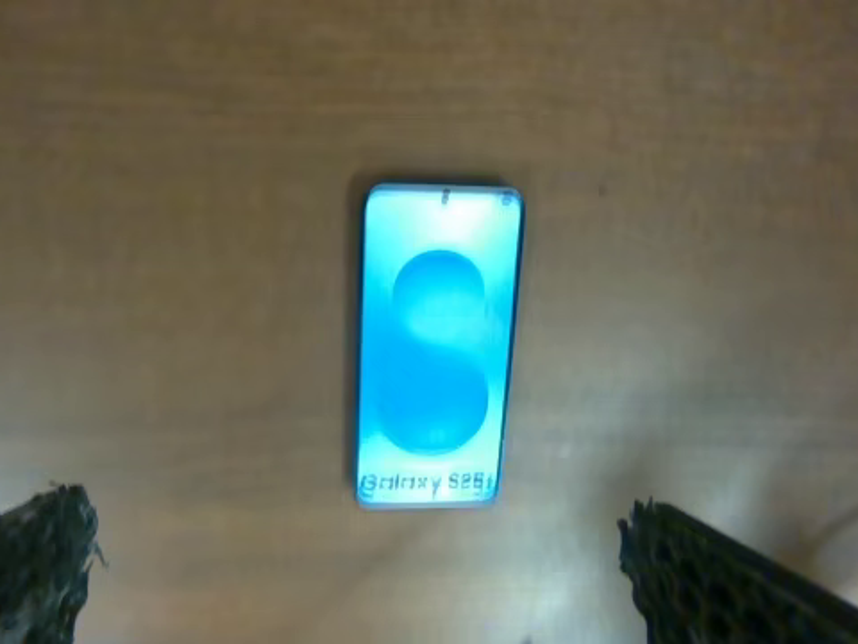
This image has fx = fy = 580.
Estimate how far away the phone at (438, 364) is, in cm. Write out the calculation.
Actual span ≈ 15.9 cm
Endpoints: (433, 505), (445, 185)
Span in the image = √((445 − 433)² + (505 − 185)²) = 320 px
Distance from the camera = focal length × actual span ÷ span in the image = 580 × 15.9 ÷ 320 = 28.8 cm
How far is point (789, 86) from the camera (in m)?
0.277
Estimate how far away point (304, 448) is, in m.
0.294
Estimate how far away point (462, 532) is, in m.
0.312
